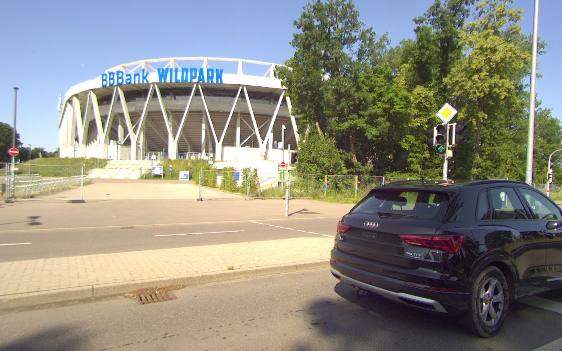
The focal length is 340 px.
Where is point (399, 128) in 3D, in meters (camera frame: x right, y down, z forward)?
(12.07, -4.53, 35.47)

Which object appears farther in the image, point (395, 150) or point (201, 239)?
point (395, 150)

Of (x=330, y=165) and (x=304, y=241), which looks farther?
(x=330, y=165)

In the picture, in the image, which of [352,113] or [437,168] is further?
[437,168]

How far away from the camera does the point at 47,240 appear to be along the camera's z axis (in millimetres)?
8334

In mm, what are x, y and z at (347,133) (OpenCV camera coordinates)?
(6374, -3857, 33408)

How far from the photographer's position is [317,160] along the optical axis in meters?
30.2

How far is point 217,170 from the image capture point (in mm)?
43808

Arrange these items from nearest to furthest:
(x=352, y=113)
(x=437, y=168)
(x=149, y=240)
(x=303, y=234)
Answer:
(x=149, y=240) → (x=303, y=234) → (x=352, y=113) → (x=437, y=168)

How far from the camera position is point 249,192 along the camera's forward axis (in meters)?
27.5

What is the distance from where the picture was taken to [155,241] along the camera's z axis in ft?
26.8

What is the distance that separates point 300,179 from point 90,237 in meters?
22.6

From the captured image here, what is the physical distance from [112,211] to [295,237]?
10.2m

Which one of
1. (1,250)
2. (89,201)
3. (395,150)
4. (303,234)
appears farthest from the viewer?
(395,150)

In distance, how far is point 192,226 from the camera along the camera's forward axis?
1201 cm

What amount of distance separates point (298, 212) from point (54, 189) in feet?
65.8

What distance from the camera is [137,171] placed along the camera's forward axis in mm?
62324

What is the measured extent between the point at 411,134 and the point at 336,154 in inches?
403

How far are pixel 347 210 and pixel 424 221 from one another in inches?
34.7

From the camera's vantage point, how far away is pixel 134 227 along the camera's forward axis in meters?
11.3

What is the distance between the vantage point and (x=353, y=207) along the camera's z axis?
414cm

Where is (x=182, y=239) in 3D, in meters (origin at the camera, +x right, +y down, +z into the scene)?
(-2.58, 1.59, 8.77)

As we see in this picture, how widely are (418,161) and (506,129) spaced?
49.6 ft
